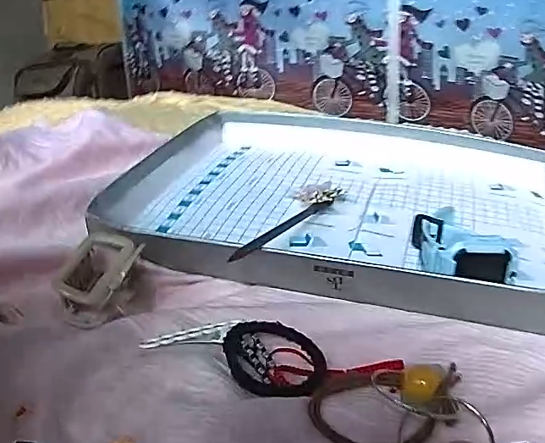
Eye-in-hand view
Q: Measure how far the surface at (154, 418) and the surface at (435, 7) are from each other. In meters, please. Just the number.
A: 1.024
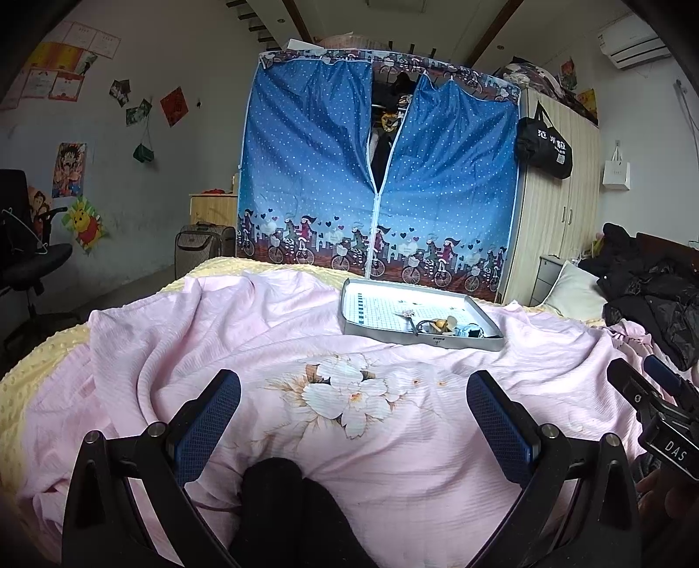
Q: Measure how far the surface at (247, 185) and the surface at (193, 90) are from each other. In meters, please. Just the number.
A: 1.785
